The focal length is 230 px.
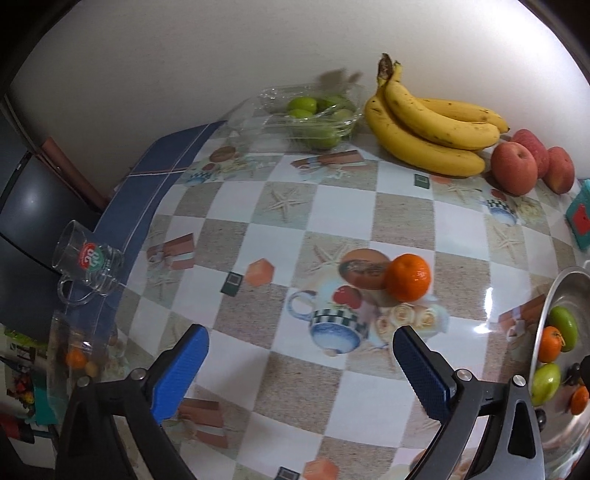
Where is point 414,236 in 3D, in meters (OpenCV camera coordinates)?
(0.116, -0.023, 0.205)

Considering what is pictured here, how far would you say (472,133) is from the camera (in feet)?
0.576

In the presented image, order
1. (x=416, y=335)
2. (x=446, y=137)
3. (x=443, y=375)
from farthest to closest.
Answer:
(x=446, y=137)
(x=416, y=335)
(x=443, y=375)

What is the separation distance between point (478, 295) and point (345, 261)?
14.0 cm

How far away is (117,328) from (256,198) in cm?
27.7

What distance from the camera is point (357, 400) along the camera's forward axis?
0.518 feet

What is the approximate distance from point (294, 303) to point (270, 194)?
0.137 metres

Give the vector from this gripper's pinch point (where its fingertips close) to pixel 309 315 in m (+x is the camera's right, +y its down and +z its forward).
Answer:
(0.010, 0.015, 0.068)

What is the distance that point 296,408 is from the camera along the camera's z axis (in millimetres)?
164

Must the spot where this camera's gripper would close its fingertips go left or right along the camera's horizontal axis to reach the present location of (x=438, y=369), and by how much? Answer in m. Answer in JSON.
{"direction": "right", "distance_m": 0.055}

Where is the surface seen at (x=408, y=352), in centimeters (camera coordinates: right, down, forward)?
(5.1, 4.3, 9.1)

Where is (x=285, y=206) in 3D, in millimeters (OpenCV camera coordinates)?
(-15, -61, 253)

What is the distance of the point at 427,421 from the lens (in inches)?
5.25

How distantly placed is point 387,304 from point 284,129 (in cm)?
24.3

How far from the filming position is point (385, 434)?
0.452 ft

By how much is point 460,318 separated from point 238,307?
0.700 feet

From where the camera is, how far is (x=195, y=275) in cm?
24.4

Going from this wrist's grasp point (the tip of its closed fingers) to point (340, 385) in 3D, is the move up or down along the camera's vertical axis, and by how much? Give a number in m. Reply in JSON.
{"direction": "down", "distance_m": 0.070}

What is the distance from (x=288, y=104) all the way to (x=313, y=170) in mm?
162

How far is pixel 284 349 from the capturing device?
19.0 cm

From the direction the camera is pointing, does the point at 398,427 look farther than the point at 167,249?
No

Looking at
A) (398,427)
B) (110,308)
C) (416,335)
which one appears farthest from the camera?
(110,308)

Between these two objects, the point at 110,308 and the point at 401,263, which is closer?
the point at 401,263

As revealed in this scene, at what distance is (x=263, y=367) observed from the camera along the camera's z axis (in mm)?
187

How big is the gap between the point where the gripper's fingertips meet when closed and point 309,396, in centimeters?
8.9

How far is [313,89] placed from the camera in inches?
11.87

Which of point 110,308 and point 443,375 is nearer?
point 443,375
